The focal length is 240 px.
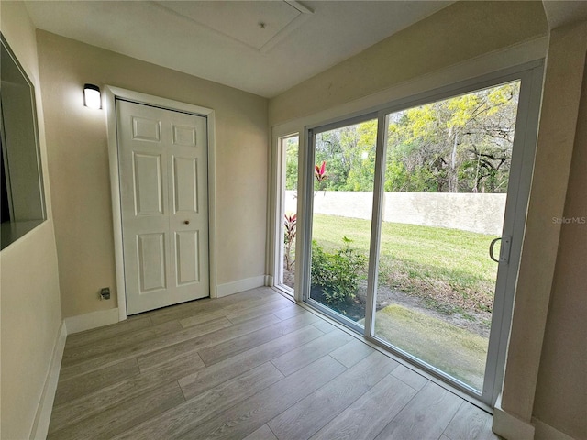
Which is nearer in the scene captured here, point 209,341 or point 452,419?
point 452,419

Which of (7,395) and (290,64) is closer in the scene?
(7,395)

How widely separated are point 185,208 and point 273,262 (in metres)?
1.32

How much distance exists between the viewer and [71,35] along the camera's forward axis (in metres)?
1.91

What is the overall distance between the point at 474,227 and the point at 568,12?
1.07 m

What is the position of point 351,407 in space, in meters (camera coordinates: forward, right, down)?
(1.46, 0.36, 1.15)

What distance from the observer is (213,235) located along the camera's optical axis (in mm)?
2846

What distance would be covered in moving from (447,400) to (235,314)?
6.21ft

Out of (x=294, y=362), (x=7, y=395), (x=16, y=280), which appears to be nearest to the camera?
(x=7, y=395)

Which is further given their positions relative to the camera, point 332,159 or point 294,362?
point 332,159

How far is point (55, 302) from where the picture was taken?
188 centimetres

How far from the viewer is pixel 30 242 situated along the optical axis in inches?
51.9

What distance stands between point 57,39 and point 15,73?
0.80 m

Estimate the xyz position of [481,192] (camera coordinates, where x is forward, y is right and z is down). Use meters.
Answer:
(1.51, 1.19, -0.17)

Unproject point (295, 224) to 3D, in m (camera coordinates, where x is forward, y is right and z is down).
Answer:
(3.04, 0.03, 0.05)

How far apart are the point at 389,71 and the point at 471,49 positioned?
0.54m

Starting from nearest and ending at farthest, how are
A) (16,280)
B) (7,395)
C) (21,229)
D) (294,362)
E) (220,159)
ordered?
1. (7,395)
2. (16,280)
3. (21,229)
4. (294,362)
5. (220,159)

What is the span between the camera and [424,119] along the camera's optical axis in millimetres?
1771

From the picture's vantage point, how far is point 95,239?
7.18ft

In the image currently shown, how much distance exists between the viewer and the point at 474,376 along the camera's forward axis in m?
1.62

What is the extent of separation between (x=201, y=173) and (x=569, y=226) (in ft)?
9.50

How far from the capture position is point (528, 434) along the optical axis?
4.02ft

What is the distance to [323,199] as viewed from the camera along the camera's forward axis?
2586 mm
